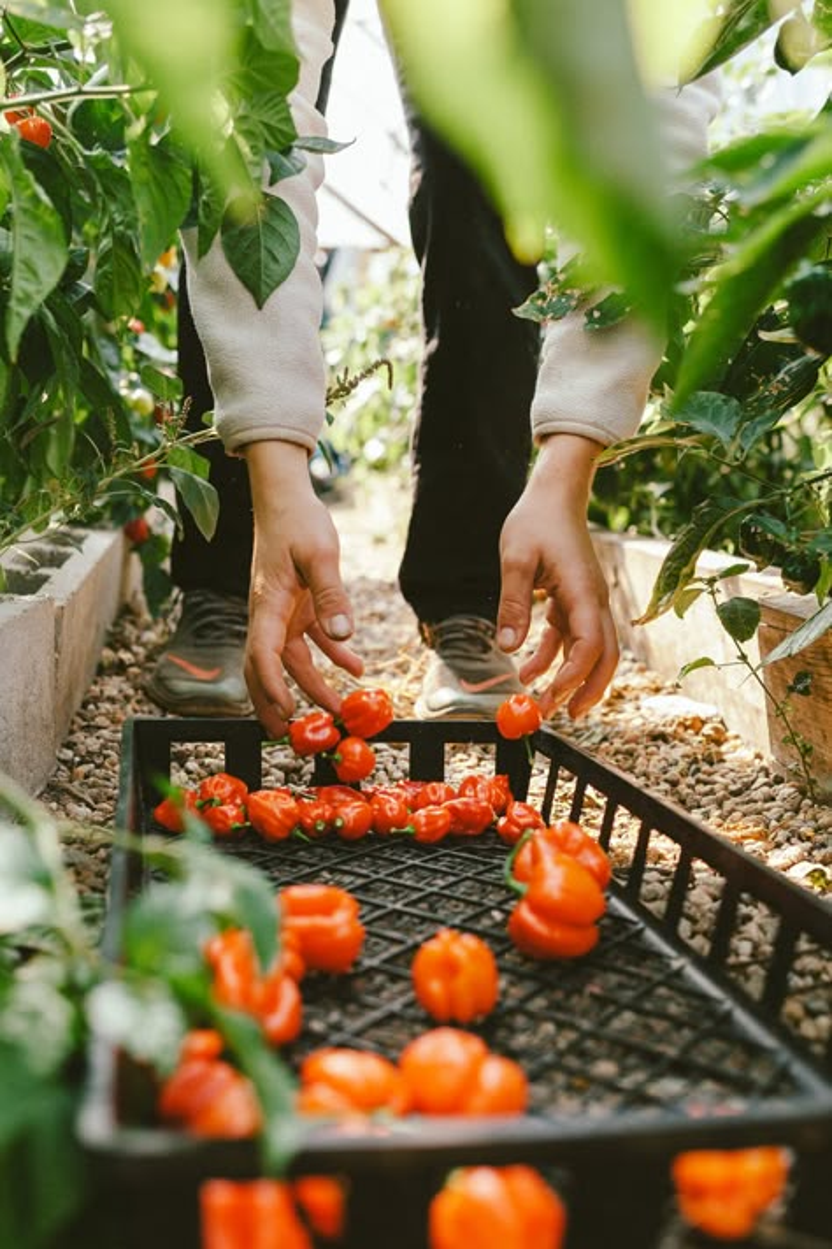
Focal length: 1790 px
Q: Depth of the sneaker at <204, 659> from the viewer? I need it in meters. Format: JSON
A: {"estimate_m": 1.74}
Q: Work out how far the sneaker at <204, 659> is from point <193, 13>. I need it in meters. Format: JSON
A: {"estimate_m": 1.11}
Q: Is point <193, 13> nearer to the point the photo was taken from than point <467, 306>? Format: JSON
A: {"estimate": true}
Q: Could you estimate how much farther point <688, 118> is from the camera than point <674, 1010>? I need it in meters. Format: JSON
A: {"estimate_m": 0.36}
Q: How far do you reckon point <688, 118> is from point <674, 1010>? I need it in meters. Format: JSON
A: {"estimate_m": 0.72}
